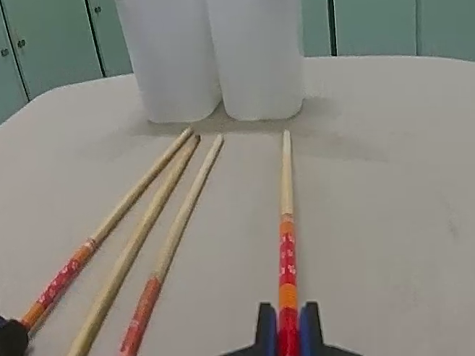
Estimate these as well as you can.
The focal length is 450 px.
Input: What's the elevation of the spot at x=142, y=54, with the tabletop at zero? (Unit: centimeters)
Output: 6.5 centimetres.
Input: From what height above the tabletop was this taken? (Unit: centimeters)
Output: 14.6 centimetres.
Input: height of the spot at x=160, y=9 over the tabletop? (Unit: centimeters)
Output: 10.2 centimetres.
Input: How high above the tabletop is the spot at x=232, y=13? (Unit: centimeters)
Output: 9.1 centimetres.
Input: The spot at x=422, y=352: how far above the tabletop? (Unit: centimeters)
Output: 0.0 centimetres.
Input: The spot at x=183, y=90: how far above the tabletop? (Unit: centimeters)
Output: 2.9 centimetres.
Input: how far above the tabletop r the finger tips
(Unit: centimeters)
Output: 4.2 centimetres.
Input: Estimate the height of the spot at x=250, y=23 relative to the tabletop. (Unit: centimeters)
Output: 8.2 centimetres.
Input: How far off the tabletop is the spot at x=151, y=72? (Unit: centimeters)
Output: 4.8 centimetres.
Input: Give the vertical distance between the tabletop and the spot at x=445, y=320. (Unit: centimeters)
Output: 0.0 centimetres.
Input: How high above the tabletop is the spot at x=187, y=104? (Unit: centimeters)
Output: 1.6 centimetres.
